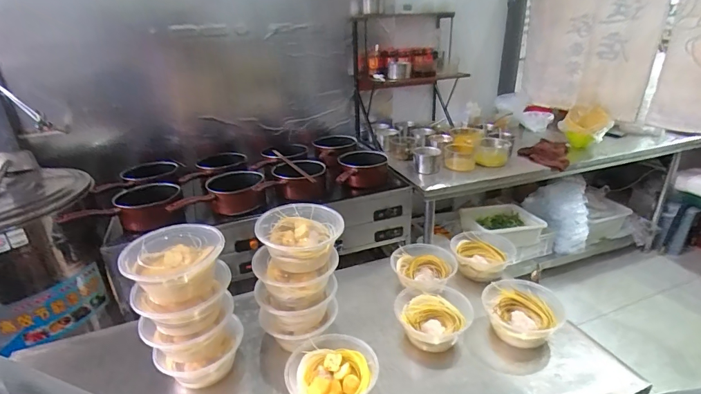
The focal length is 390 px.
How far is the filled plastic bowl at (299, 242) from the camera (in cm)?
77.9
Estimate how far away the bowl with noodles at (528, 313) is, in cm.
88.5
